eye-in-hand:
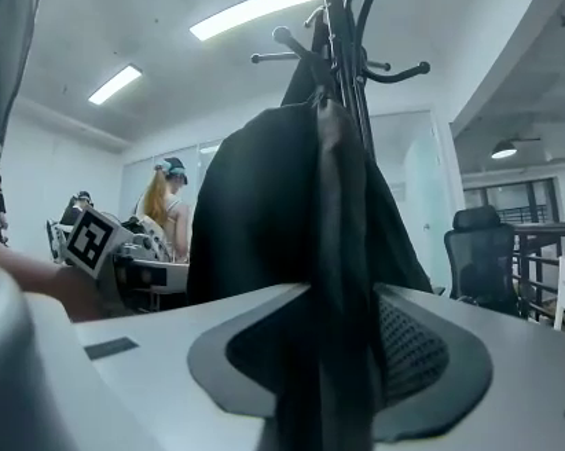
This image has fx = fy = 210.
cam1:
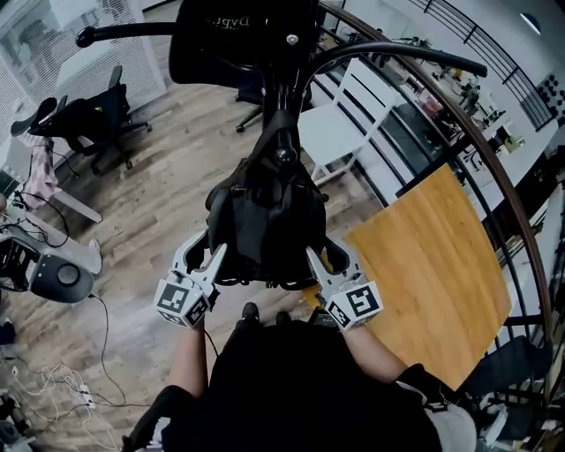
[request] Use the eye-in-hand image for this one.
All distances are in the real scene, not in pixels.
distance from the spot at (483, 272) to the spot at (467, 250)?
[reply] Somewhere around 20.2 cm.
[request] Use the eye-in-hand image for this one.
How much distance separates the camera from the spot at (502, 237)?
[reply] Depth: 87.8 cm.
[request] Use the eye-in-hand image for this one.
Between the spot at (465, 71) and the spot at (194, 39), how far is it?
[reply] Looks like 293.3 cm.
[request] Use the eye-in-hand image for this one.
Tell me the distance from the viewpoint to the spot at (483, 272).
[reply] It's 100.5 cm away.
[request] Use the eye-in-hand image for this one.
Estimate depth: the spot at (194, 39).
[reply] It's about 189.6 cm away.
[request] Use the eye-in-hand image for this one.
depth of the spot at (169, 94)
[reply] 271.6 cm or so.
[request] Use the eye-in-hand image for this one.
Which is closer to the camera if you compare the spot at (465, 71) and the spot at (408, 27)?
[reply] The spot at (465, 71) is closest.
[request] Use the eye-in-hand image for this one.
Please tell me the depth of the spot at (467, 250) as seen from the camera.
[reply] I'd say 113.2 cm.
